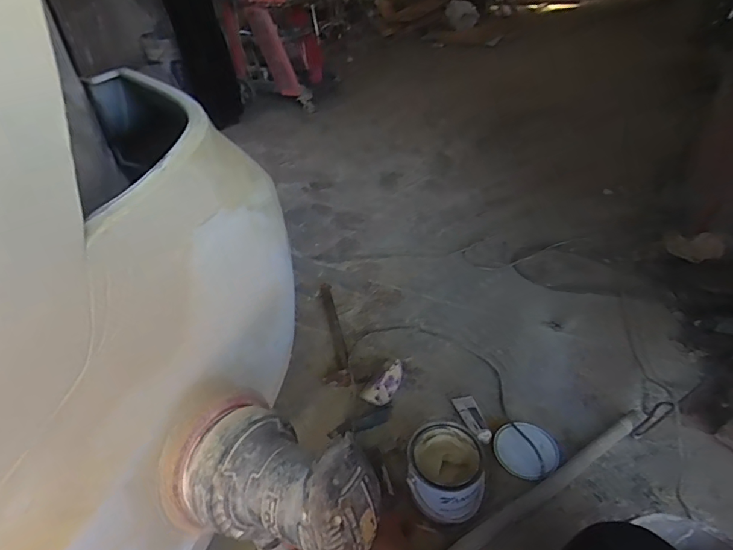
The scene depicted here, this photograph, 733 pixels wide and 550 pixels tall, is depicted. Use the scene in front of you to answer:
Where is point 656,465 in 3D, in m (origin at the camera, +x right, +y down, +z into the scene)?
(0.629, 0.412, 1.020)

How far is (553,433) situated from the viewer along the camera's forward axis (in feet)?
3.509

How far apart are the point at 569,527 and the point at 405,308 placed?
72.4cm

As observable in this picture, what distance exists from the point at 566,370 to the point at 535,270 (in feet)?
1.529

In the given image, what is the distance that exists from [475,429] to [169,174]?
3.010 feet

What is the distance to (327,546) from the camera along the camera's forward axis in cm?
35.8

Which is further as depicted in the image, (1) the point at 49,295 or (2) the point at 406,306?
(2) the point at 406,306

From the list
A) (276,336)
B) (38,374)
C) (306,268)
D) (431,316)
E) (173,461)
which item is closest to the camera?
(38,374)

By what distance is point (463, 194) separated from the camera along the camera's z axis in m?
1.963

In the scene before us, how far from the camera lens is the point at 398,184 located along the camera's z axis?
203.5cm

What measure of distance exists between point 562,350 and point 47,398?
1.200 m

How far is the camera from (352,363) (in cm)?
127.9

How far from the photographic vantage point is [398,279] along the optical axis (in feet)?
5.117

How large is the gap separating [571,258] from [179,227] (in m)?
1.432

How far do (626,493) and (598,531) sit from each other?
0.557m

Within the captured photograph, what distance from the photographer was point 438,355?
4.270 feet

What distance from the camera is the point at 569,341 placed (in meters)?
1.287

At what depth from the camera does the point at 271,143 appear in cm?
246.5

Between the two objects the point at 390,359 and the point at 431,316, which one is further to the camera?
the point at 431,316

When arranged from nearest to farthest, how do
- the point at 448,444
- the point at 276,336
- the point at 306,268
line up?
1. the point at 276,336
2. the point at 448,444
3. the point at 306,268

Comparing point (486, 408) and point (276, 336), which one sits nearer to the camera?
point (276, 336)

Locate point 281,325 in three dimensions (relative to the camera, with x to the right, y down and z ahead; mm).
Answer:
(-119, 70, 659)

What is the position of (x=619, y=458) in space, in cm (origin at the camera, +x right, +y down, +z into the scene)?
(56.3, 40.6, 104.4)
